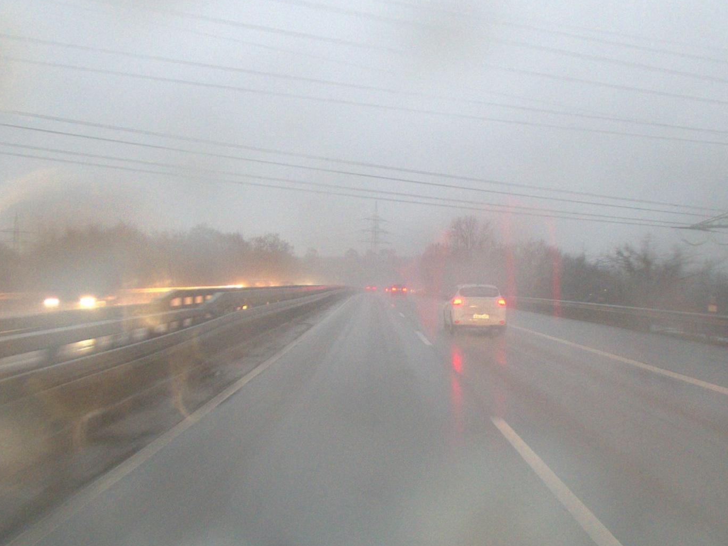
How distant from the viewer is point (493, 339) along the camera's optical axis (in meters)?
25.0

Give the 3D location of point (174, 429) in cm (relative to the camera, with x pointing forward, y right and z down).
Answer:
(874, -191, 150)

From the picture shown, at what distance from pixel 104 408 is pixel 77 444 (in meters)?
1.51

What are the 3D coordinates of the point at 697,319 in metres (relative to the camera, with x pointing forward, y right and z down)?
(25.09, 9.88, 1.31)

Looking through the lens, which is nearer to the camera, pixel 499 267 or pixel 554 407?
pixel 554 407

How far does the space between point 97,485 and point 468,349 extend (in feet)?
63.0

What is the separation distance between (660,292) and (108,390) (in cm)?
3164

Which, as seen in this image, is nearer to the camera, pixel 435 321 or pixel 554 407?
pixel 554 407

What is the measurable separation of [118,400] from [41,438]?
215 centimetres

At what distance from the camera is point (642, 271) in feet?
124

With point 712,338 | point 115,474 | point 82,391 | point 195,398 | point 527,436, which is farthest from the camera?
point 712,338

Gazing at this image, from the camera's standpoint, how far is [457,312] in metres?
25.2

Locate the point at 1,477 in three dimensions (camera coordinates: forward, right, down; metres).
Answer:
(6.70, -2.78, 1.50)

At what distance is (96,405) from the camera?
9674 mm

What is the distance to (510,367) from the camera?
24828 millimetres

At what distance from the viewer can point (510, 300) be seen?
82.1 feet

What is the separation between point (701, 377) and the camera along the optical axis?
46.1 ft

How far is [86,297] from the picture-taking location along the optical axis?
32275 mm

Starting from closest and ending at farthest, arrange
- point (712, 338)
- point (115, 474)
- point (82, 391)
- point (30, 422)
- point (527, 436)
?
1. point (115, 474)
2. point (30, 422)
3. point (527, 436)
4. point (82, 391)
5. point (712, 338)

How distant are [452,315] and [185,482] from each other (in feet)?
61.7

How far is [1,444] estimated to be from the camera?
7.17 metres

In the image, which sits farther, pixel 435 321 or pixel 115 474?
pixel 435 321

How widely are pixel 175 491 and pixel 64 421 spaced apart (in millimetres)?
2718
